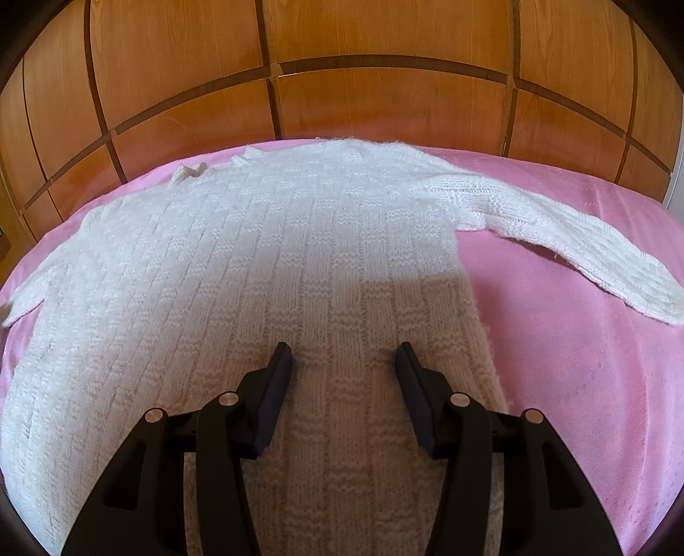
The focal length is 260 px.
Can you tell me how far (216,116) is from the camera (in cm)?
34.2

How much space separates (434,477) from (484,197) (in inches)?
7.11

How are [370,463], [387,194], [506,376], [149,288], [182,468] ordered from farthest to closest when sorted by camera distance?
[387,194]
[149,288]
[506,376]
[370,463]
[182,468]

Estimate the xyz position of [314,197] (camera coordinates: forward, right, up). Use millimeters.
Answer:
(204, -23, 72)

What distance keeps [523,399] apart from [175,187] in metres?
0.389

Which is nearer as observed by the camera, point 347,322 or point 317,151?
point 347,322

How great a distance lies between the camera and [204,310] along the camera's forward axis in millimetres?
135

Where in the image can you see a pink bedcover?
(577, 384)

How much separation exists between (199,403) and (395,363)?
0.294ft

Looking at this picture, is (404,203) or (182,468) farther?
(404,203)

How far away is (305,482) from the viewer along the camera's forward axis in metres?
0.076

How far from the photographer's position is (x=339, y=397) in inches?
3.93

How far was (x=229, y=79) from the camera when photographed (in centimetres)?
29.6

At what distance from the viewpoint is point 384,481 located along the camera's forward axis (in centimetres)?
7.5

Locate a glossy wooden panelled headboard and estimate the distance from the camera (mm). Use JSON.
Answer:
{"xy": [342, 85], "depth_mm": 314}

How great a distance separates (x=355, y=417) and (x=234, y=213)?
18.1cm

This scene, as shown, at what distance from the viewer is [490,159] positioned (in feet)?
0.985

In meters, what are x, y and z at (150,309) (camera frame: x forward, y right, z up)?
(0.139, -0.126, -0.014)

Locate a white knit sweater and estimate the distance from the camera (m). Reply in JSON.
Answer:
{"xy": [265, 264], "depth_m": 0.155}

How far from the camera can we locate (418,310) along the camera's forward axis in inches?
4.89
